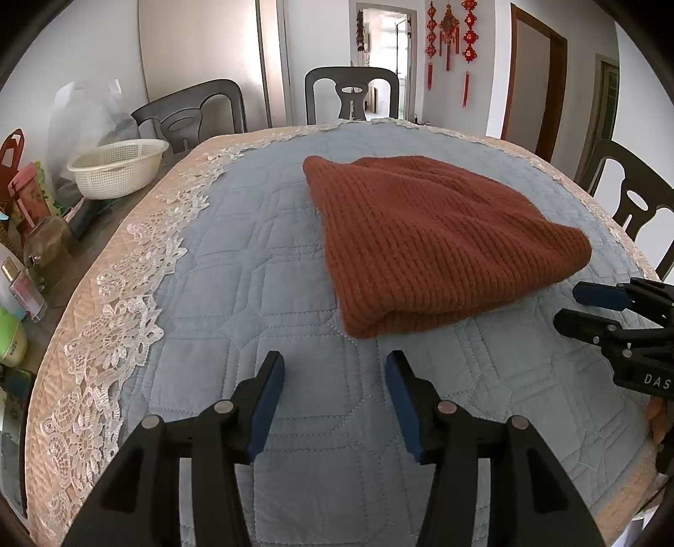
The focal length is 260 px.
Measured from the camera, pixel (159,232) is 0.22m away.
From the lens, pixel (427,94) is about 2.48m away.
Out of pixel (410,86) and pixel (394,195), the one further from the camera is pixel (410,86).
